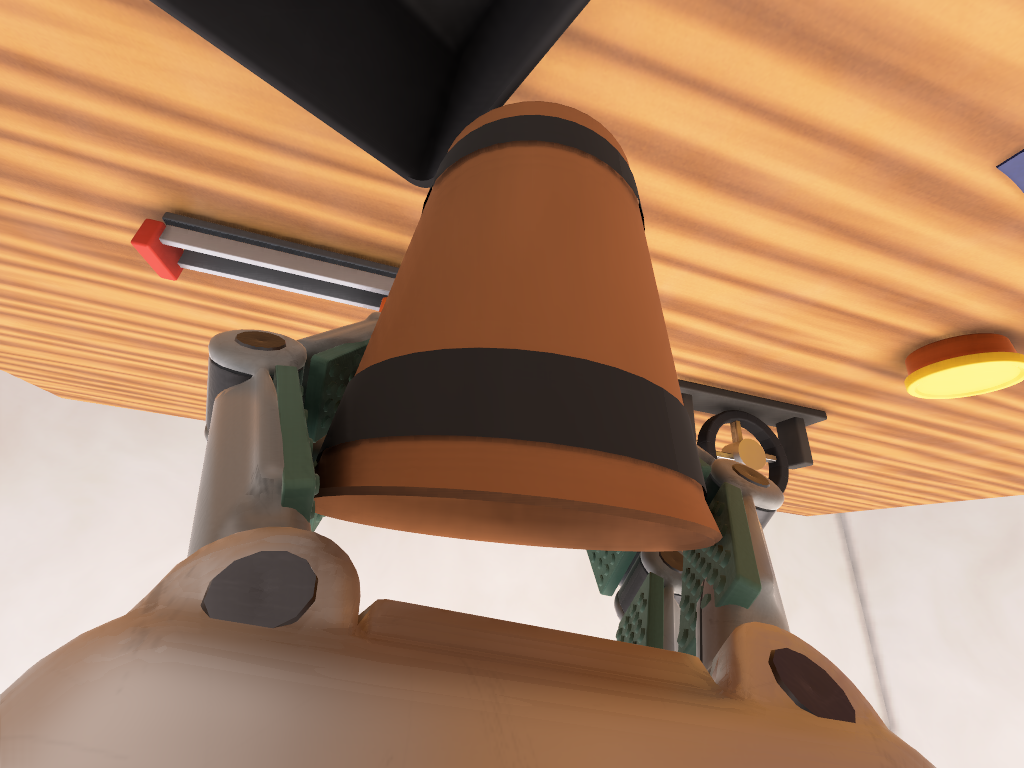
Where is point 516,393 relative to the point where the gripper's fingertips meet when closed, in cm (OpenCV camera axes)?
(0.7, -1.4, -7.4)

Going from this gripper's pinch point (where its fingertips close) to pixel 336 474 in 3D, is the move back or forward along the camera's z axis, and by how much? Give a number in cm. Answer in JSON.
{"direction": "back", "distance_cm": 7.3}

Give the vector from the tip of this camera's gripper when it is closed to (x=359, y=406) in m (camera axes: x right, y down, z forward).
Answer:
(-0.017, -0.012, -0.066)

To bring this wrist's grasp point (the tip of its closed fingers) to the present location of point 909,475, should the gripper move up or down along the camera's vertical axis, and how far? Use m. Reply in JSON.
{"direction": "down", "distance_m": 0.143}

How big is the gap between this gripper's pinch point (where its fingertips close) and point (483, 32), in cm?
16.0

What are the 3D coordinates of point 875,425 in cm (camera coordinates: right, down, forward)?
(47.1, 5.4, 51.4)

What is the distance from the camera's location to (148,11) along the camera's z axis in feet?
0.599

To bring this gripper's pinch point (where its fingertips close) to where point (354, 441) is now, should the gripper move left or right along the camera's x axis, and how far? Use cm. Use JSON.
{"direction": "left", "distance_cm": 1.7}

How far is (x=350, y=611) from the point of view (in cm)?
3.5

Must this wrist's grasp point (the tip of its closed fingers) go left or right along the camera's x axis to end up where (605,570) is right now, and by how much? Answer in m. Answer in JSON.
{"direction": "right", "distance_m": 0.033}

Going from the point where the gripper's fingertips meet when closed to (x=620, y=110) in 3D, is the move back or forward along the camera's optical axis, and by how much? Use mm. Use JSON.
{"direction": "forward", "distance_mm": 72}

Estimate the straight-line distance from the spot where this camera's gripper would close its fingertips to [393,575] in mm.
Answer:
1310

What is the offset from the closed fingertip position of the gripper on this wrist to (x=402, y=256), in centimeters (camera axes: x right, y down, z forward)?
(-8.0, -11.6, 18.6)

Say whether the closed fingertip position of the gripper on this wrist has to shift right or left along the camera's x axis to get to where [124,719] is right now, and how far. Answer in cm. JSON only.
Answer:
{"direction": "left", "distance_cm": 1.6}

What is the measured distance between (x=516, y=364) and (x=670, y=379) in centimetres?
3.1

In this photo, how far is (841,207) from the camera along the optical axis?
0.237m

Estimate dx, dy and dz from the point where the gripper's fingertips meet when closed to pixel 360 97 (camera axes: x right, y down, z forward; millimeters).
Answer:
(-46, -114, 9)

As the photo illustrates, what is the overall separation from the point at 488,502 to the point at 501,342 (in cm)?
7.2

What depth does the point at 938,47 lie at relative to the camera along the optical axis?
0.544ft

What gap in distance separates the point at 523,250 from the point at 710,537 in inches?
2.18
